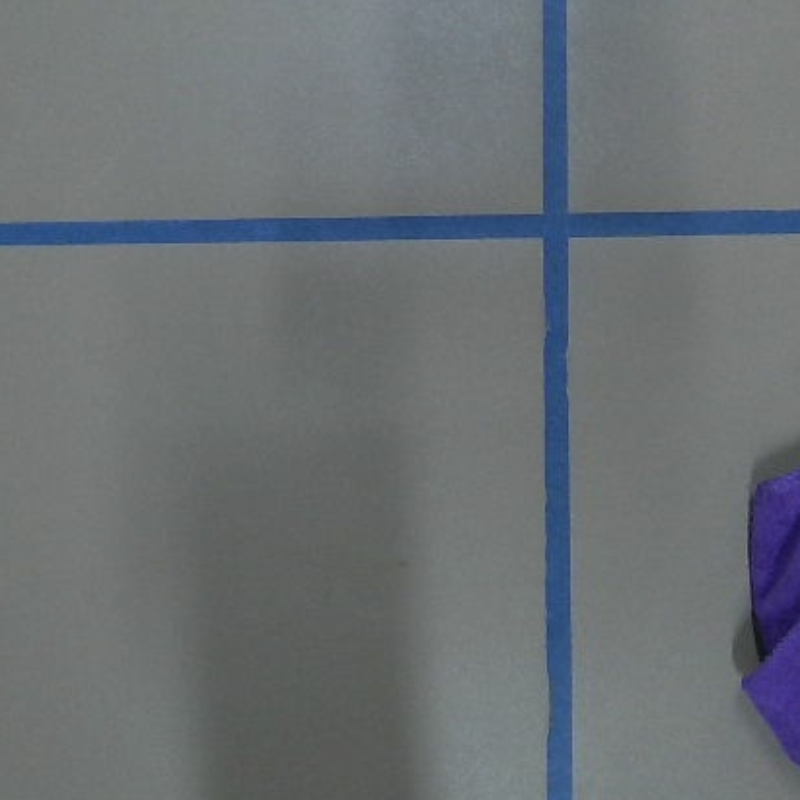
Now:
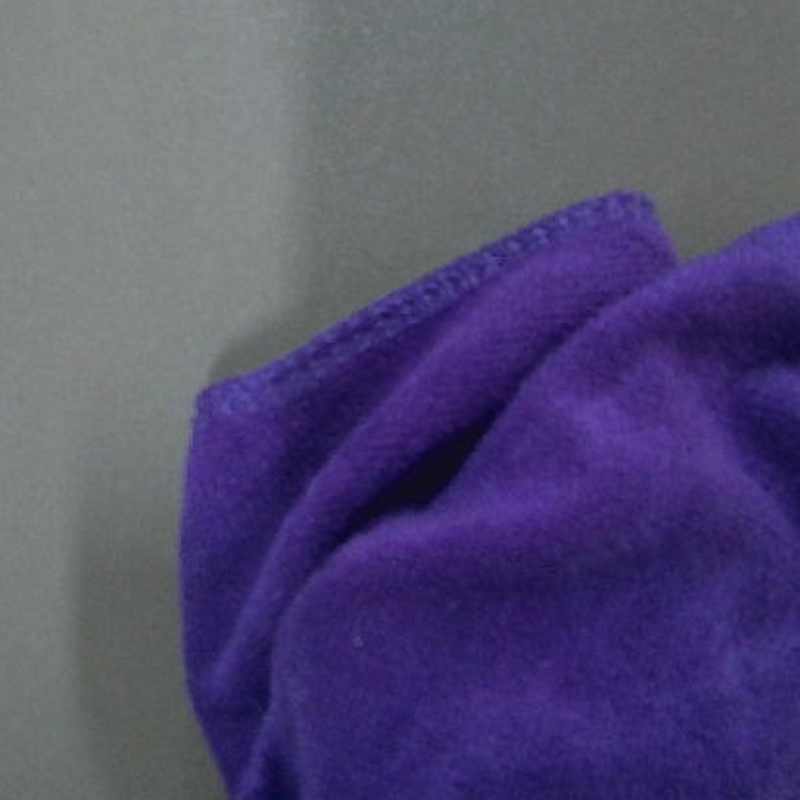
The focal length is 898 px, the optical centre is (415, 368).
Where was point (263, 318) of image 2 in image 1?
[763, 459]
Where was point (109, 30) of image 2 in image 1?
[689, 346]
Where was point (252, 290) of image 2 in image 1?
[757, 448]
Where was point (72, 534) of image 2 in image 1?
[691, 556]
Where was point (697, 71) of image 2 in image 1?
out of view
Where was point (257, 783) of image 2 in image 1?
[795, 651]
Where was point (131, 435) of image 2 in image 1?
[712, 512]
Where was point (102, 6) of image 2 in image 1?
[685, 336]
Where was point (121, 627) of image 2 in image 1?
[714, 595]
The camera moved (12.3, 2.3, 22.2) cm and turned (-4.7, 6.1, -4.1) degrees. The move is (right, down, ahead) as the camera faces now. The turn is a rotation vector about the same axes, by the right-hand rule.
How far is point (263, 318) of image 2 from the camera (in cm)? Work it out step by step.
Match in image 1: (763, 459)
Lens distortion: small
Without the rotation = (763, 459) rotated by (4.7, -6.1, 4.1) degrees = (651, 403)
Disparity in x = 651 - 263 = 388 px
Pixels from centre = 651 - 415 = 236 px
Depth = (focal length × move right - pixels from centre × move ahead) / disparity = (898 × 12.3 - 236 × 22.2) / 388 = (11045.4 - 5239.2) / 388 = 5806.2 / 388 = 15.0 cm
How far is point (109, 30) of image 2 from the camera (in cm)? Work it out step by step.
Match in image 1: (689, 346)
Lens distortion: small
Without the rotation = (689, 346) rotated by (4.7, -6.1, 4.1) degrees = (592, 289)
Disparity in x = 592 - 109 = 483 px
Pixels from centre = 592 - 415 = 177 px
Depth = (focal length × move right - pixels from centre × move ahead) / disparity = (898 × 12.3 - 177 × 22.2) / 483 = (11045.4 - 3929.4) / 483 = 7116 / 483 = 14.7 cm
